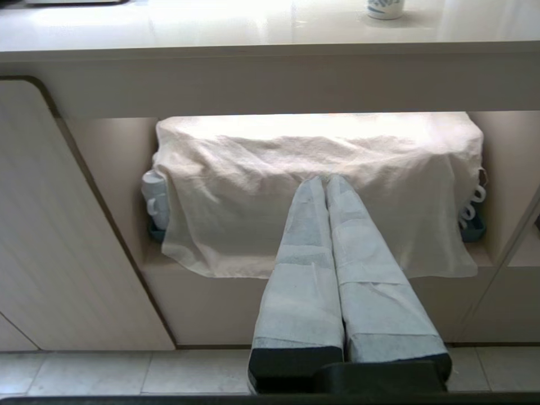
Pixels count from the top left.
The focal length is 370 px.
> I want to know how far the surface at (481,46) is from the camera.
about 46.1cm
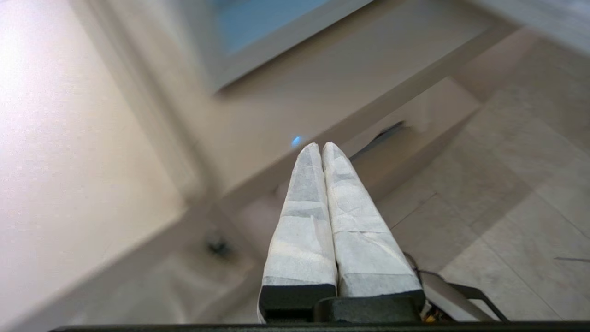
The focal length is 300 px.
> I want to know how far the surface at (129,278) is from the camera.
about 34.8cm
